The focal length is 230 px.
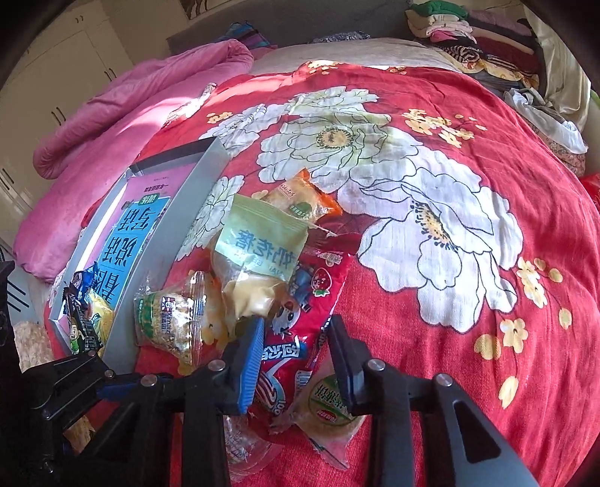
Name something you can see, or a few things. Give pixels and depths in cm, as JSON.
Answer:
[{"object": "pale green packet", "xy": [263, 240], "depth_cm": 13.5}, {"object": "grey tray", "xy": [195, 187], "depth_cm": 21.7}, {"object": "red flowered bedspread", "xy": [469, 300], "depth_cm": 10.8}, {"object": "pink quilt", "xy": [131, 97], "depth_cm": 46.7}, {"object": "orange packet", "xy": [300, 195], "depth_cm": 14.5}, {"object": "round cake", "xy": [330, 401], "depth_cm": 9.0}]

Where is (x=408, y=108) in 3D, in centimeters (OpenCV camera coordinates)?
(15.0, -20.9, 23.3)

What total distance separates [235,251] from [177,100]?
0.63m

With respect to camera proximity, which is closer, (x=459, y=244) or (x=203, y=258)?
(x=459, y=244)

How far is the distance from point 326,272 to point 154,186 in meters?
0.31

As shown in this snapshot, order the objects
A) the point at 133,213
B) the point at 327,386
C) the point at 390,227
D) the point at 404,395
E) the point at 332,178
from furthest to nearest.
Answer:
1. the point at 133,213
2. the point at 332,178
3. the point at 390,227
4. the point at 327,386
5. the point at 404,395

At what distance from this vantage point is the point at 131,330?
0.503 feet

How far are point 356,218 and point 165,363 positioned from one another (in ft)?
0.57

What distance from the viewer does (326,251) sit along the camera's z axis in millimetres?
105

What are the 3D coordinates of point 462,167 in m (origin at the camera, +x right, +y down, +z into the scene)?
(0.137, -0.079, 0.143)

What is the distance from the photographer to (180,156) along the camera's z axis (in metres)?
0.28

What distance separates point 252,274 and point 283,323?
3.6 centimetres

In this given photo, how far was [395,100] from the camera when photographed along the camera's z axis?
25.0 centimetres

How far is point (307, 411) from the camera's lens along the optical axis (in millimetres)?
90

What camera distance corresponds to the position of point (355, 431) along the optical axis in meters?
0.08

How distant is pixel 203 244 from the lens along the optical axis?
0.19 meters

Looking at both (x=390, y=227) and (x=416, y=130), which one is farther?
(x=416, y=130)

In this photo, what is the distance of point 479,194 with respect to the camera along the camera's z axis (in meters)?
0.13
